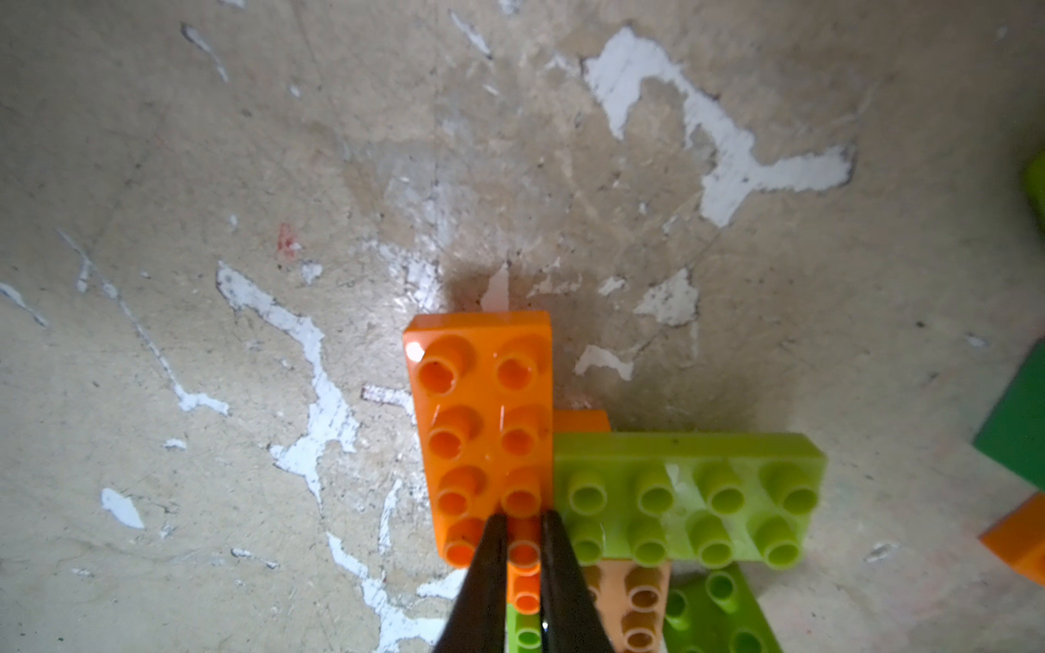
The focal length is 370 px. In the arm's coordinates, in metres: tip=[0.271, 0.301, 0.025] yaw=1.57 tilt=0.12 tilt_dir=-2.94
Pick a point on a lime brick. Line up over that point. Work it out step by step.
Lime brick: at (713, 499)
Spot straight below the gripper: (522, 534)
Gap right in the image ≈ 0.046 m
Gap up in the image ≈ 0.014 m
Image right, in the arm's axes = (cos(yaw), sin(yaw)) = (cos(1.57), sin(1.57)) = (0.001, 1.000)
Image up, in the arm's axes = (-sin(yaw), cos(yaw)) = (-1.000, 0.001)
Move = gap right × image right + gap up × image up = 0.046 × (0.001, 1.000) + 0.014 × (-1.000, 0.001) = (-0.014, 0.046) m
Target = tip + move = (0.271, 0.301) + (-0.014, 0.046) = (0.257, 0.347) m
Distance to move = √((-0.014)² + 0.046²) = 0.048 m
Already lined up (within 0.02 m)? 0.048 ≥ 0.02, so no
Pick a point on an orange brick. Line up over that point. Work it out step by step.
Orange brick: at (477, 357)
Spot straight below the gripper: (522, 534)
Gap right in the image ≈ -0.010 m
Gap up in the image ≈ 0.047 m
Image right, in the arm's axes = (cos(yaw), sin(yaw)) = (cos(1.57), sin(1.57)) = (0.001, 1.000)
Image up, in the arm's axes = (-sin(yaw), cos(yaw)) = (-1.000, 0.001)
Move = gap right × image right + gap up × image up = -0.010 × (0.001, 1.000) + 0.047 × (-1.000, 0.001) = (-0.047, -0.010) m
Target = tip + move = (0.271, 0.301) + (-0.047, -0.010) = (0.224, 0.291) m
Distance to move = √((-0.047)² + (-0.010)²) = 0.048 m
Already lined up (within 0.02 m)? 0.048 ≥ 0.02, so no
